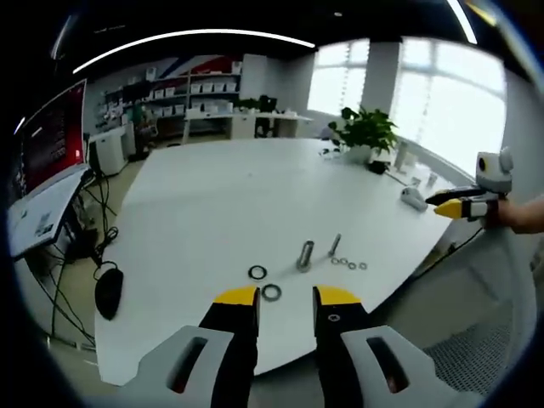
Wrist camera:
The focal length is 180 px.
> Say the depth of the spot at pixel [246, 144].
about 3.4ft
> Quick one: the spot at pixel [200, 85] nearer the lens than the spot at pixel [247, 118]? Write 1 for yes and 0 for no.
0
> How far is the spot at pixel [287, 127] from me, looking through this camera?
about 11.6ft
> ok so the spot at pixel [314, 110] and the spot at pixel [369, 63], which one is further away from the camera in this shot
the spot at pixel [314, 110]
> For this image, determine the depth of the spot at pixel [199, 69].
about 11.4ft
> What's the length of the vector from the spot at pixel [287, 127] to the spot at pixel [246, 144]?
about 9.2ft
